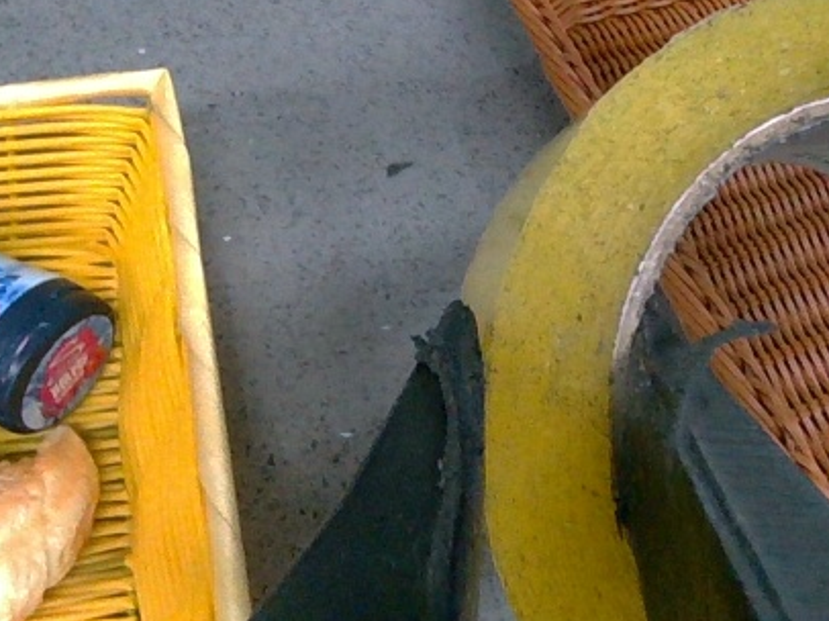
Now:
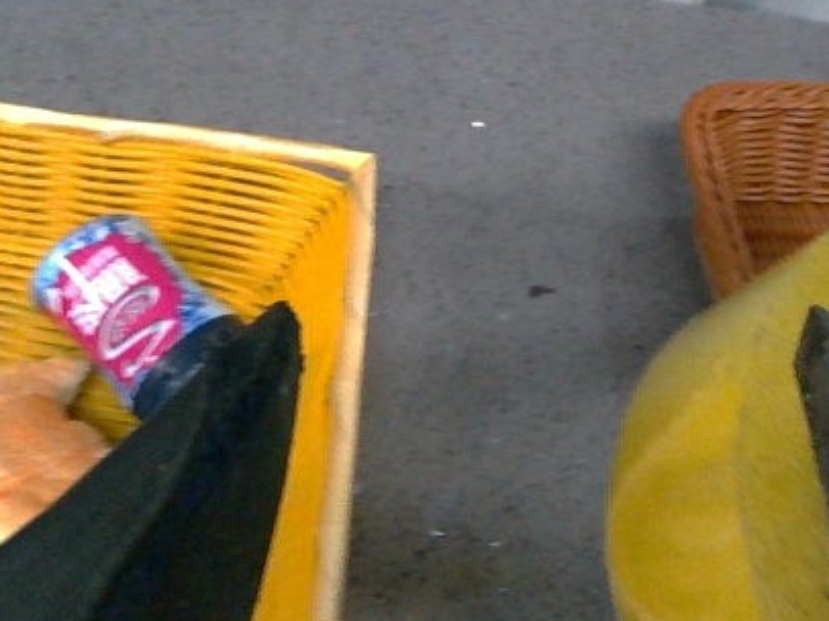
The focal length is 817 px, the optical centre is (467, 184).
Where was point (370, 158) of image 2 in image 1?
[164, 73]
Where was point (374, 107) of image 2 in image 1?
[176, 26]
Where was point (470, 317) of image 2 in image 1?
[331, 214]
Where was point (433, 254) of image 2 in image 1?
[277, 161]
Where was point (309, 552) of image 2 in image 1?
[193, 493]
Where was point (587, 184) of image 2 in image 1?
[422, 49]
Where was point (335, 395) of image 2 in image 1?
[184, 327]
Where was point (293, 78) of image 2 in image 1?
[78, 18]
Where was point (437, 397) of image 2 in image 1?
[316, 302]
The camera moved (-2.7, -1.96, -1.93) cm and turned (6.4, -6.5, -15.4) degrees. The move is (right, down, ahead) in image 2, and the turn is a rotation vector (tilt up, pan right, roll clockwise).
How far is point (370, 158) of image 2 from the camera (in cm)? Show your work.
Match in image 1: (164, 73)
Lens distortion: small
Without the rotation = (164, 73) rotated by (-6.4, 6.5, 15.4) degrees = (294, 105)
Shift in x = 294 - 370 = -76 px
Pixels from centre = 294 - 467 = -173 px
Depth = (focal length * move right - pixels from centre * move ahead) / shift = (817 * (-2.7) - (-173) * (-1.93)) / (-76) = (-2205.9 - 333.89) / (-76) = -2539.79 / (-76) = 33.4 cm
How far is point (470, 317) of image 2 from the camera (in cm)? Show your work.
Match in image 1: (331, 214)
Lens distortion: small
Without the rotation = (331, 214) rotated by (-6.4, 6.5, 15.4) degrees = (408, 279)
Shift in x = 408 - 470 = -62 px
Pixels from centre = 408 - 467 = -59 px
Depth = (focal length * move right - pixels from centre * move ahead) / shift = (817 * (-2.7) - (-59) * (-1.93)) / (-62) = (-2205.9 - 113.87) / (-62) = -2319.77 / (-62) = 37.4 cm
